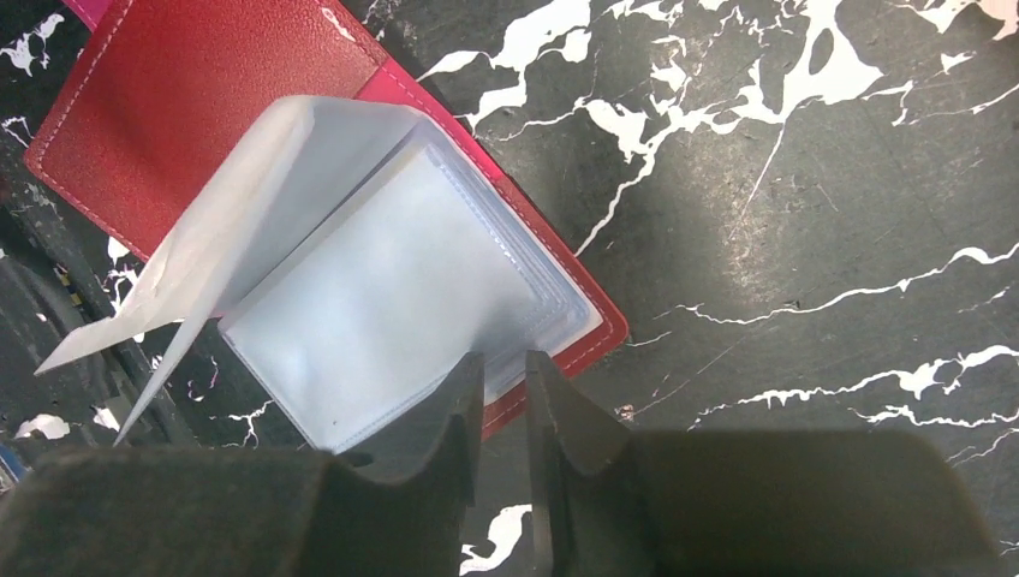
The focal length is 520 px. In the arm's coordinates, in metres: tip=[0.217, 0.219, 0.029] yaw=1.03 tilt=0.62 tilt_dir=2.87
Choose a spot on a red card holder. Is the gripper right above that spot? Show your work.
Red card holder: pixel (189, 63)
Going straight down, the gripper lands at: (509, 349)
Error right in the image ≈ -0.097 m
Error up in the image ≈ 0.084 m
Image right, in the arm's axes = (cos(yaw), sin(yaw)) = (cos(1.03), sin(1.03)) = (0.515, 0.857)
Image up, in the arm's axes = (-sin(yaw), cos(yaw)) = (-0.857, 0.515)
Move = error right × image right + error up × image up = -0.097 × (0.515, 0.857) + 0.084 × (-0.857, 0.515) = (-0.122, -0.040) m
New position = tip + move = (0.217, 0.219) + (-0.122, -0.040) = (0.095, 0.179) m
Length of the move = √((-0.122)² + (-0.040)²) = 0.128 m
Lined up (within 0.02 m)? 0.128 ≥ 0.02, so no
